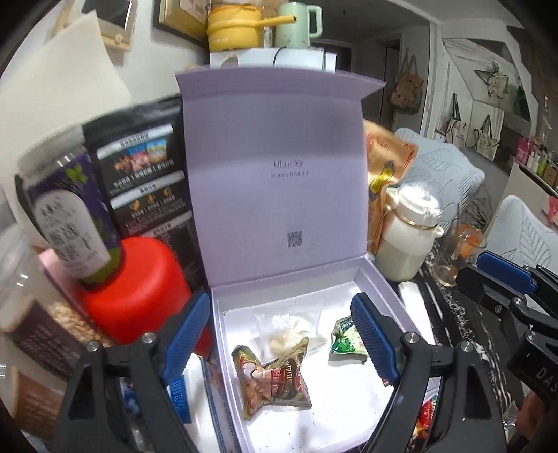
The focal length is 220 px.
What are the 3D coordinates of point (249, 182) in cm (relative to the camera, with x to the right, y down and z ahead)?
(-3.1, -5.8, 22.7)

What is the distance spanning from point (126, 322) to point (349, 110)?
0.324 meters

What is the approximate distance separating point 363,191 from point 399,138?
9.0 cm

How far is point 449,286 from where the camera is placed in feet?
1.014

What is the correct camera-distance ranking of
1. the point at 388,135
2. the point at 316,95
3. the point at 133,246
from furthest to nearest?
the point at 388,135 > the point at 316,95 > the point at 133,246

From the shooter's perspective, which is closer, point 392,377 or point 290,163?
point 392,377

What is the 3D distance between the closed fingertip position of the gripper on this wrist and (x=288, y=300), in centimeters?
17.9

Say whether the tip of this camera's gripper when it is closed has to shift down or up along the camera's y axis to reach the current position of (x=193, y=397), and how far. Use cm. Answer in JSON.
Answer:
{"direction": "down", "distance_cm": 9.2}

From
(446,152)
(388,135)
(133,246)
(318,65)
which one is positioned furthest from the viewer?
(318,65)

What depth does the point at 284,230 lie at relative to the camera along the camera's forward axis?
0.830 feet

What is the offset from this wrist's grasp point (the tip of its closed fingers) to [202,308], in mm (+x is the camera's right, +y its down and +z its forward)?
(-40, 5, -24)

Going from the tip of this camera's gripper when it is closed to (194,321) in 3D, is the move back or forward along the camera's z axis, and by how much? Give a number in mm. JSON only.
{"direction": "back", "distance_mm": 37}

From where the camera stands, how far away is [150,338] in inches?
2.69

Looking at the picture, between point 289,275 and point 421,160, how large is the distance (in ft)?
2.167

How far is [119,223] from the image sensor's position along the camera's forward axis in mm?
175

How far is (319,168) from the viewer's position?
244 mm

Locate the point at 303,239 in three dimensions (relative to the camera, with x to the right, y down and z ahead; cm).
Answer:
(3.1, 0.4, 26.3)

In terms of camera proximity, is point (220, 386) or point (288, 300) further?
point (288, 300)

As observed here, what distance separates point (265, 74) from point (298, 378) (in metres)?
0.299

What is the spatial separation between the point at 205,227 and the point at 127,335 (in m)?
0.142

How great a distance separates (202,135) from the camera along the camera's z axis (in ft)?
0.657

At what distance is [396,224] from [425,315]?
14.9cm

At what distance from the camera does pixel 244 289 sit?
10.38 inches

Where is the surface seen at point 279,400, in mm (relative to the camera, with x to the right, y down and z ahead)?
(1, 169, 171)

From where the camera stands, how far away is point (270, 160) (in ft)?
0.743

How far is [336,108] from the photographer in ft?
0.747
